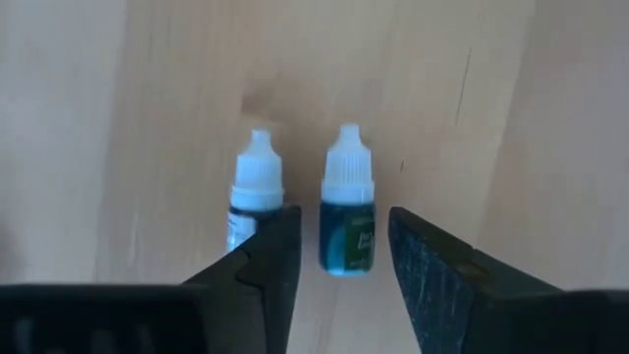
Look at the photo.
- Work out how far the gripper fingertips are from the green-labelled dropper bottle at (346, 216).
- around 0.011 m
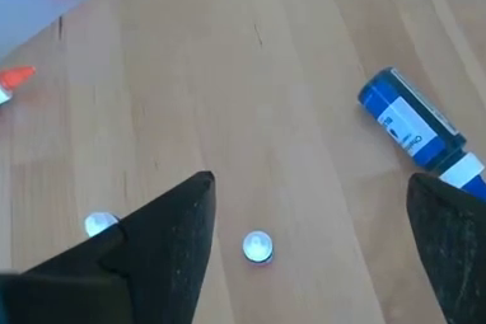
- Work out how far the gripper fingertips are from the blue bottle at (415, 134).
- around 0.194 m
